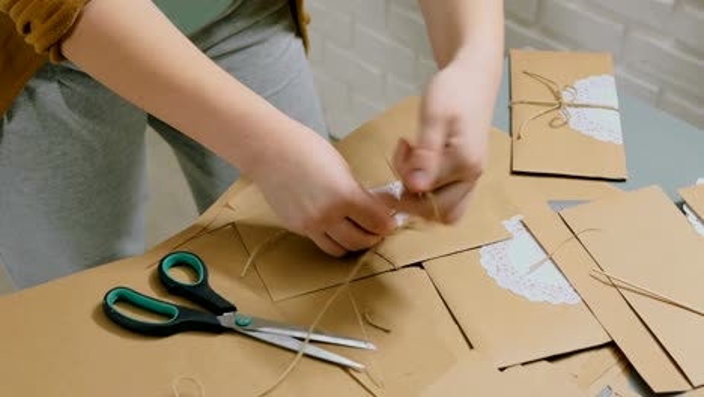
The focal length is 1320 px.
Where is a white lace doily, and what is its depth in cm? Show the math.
Pixel: (521, 263)
Endpoints: (495, 242), (578, 303)
Size in the image = √((578 − 495)² + (303 − 242)²) = 103 px
Actual size ≈ 7.8 cm
Depth = focal length × actual size ÷ size in the image = 1320 × 7.8 ÷ 103 = 100.0 cm
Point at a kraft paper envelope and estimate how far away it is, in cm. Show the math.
Pixel: (397, 248)
Endpoints: (247, 245), (500, 185)
Size in the image = √((500 − 247)² + (245 − 185)²) = 260 px
Actual size ≈ 20.4 cm
Depth = focal length × actual size ÷ size in the image = 1320 × 20.4 ÷ 260 = 103.6 cm
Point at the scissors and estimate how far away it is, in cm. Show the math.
Pixel: (217, 315)
Endpoints: (109, 290), (373, 348)
Size in the image = √((373 − 109)² + (348 − 290)²) = 270 px
Actual size ≈ 19.8 cm
Depth = focal length × actual size ÷ size in the image = 1320 × 19.8 ÷ 270 = 96.8 cm
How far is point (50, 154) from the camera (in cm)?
110.8
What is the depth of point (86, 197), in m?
1.149
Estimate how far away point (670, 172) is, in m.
1.120
